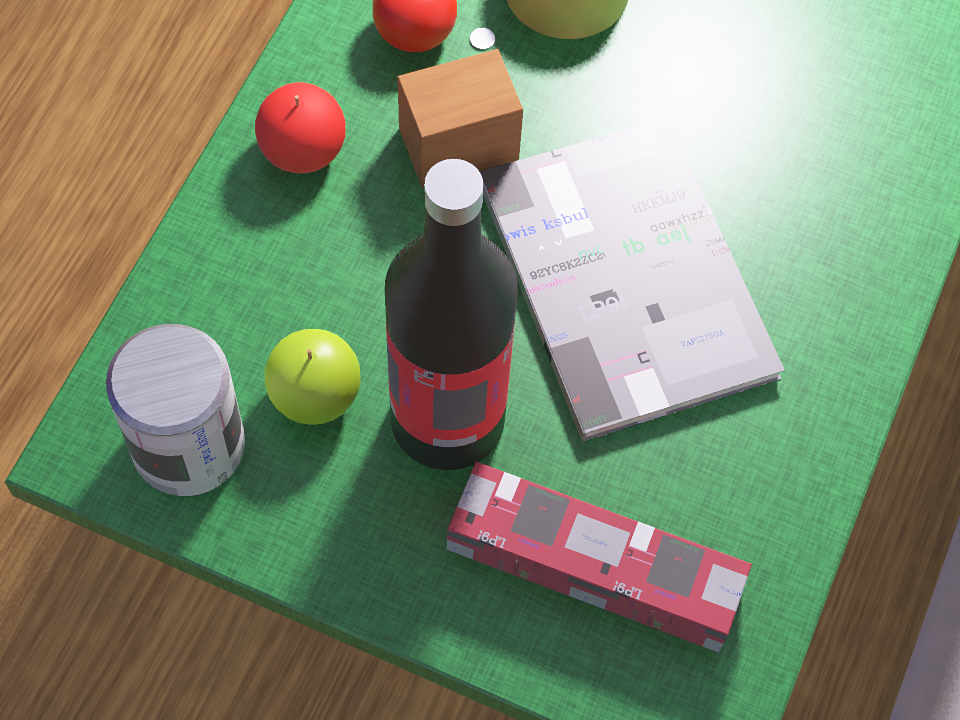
0.5 meters: is the can at (176, 409) farther than that from the camera?
yes
Camera-to-box at (598, 556) range? Tell me briefly.
Approximately 1.109 meters.
Is the coin at (482, 39) located more distant from the camera compared to point (826, 678)?
no
Which object lies further away from the lens, the block at (460, 113) or point (227, 94)? Answer in a sentence.
Point (227, 94) is the farther one.
Where along the depth axis is point (690, 588), counting from the camera? Tell me briefly.
Estimated at 1.102 meters.
depth of point (169, 403)
Answer in a sentence.
I'd say 1.068 meters.
I want to know how far point (304, 342) is from the camera. Answer in a sentence.
The depth is 1.148 meters.
Distance of point (609, 396) from the lens? Answer in a sentence.
I'd estimate 1.183 meters.
